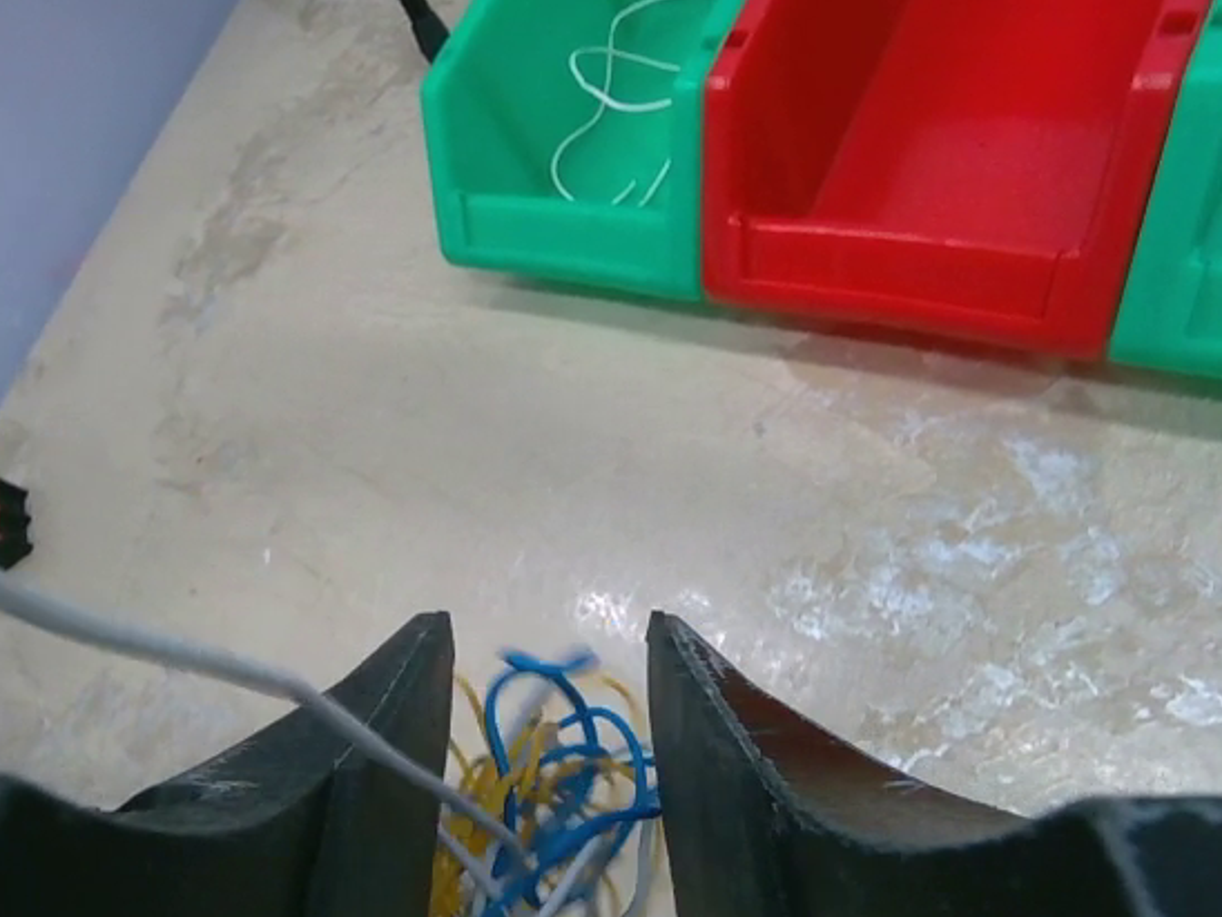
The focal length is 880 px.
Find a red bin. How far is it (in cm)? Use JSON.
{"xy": [933, 150], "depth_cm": 30.5}
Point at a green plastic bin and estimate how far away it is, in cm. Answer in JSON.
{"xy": [502, 99], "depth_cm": 34.8}
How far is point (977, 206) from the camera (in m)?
0.289
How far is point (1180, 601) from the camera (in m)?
0.223
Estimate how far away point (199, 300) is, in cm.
48.5
